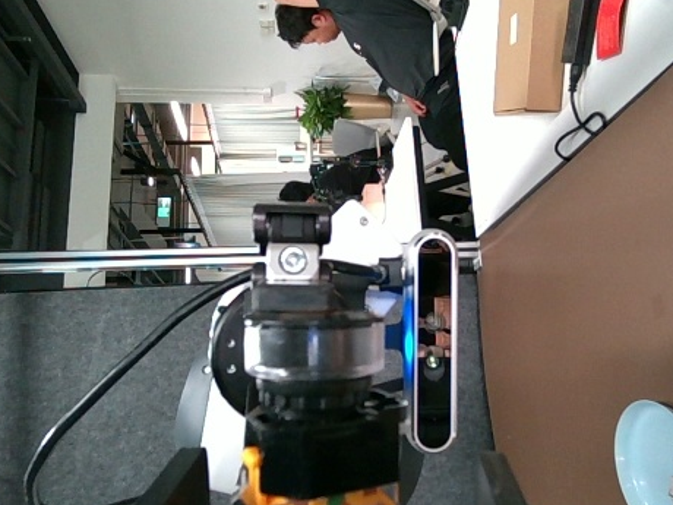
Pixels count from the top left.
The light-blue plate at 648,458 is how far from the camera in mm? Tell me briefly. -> Roughly 711 millimeters from the viewpoint.
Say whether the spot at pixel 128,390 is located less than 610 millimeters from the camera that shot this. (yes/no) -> No
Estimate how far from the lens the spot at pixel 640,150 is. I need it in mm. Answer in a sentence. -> The depth is 744 millimeters.
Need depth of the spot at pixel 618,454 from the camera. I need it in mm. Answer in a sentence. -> That's 759 millimeters.
